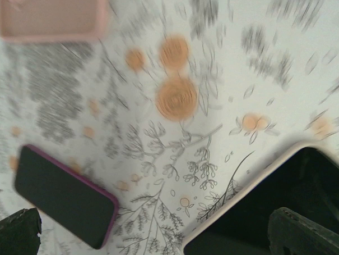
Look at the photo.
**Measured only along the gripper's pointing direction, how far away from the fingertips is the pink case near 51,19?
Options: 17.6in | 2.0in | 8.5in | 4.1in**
8.5in

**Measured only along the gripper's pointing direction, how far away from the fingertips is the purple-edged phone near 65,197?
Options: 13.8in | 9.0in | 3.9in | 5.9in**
5.9in

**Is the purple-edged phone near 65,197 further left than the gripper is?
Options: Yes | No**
Yes

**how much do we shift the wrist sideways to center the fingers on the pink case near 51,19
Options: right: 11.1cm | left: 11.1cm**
left: 11.1cm

